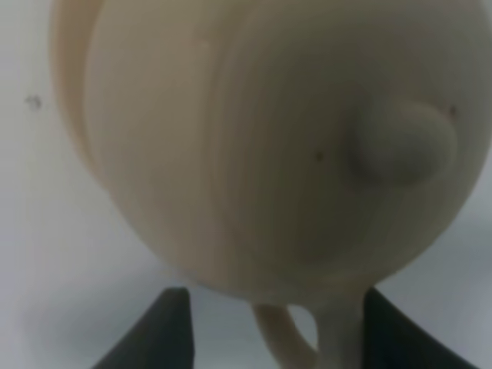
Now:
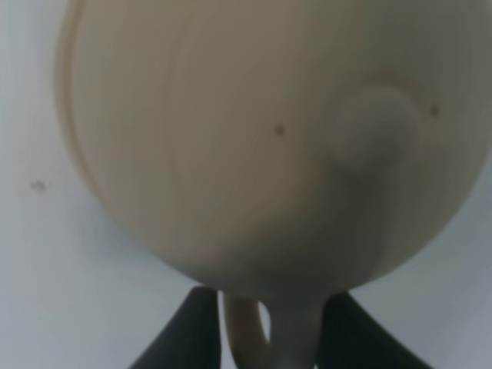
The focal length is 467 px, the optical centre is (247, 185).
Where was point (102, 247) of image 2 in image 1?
[81, 192]
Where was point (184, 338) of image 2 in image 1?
on the gripper
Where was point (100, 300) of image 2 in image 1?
[53, 254]
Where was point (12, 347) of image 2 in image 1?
out of view
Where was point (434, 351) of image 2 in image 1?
out of view
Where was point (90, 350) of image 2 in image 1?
[17, 311]
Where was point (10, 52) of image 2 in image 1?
out of view
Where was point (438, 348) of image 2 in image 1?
out of view
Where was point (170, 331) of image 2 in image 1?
on the gripper
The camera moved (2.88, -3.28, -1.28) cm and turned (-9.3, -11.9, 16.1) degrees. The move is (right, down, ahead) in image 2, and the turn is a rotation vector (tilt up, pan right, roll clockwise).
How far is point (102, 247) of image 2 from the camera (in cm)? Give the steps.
Same point in image 1: (81, 192)
Lens distortion: small
With the camera's turn undone = (81, 192) rotated by (9.3, 11.9, -16.1) degrees = (180, 149)
Shift in y = 149 − 247 = -98 px
Pixels from centre = 149 − 185 = -36 px
Depth = (focal length × move down − pixels from centre × move ahead) / shift = (467 × (-3.28) − (-36) × (-1.28)) / (-98) = (-1531.76 − 46.08) / (-98) = -1577.84 / (-98) = 16.1 cm
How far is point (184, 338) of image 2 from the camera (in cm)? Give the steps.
Same point in image 1: it moves with the camera, so can't triangulate
Depth by eye ≈ 9.0 cm
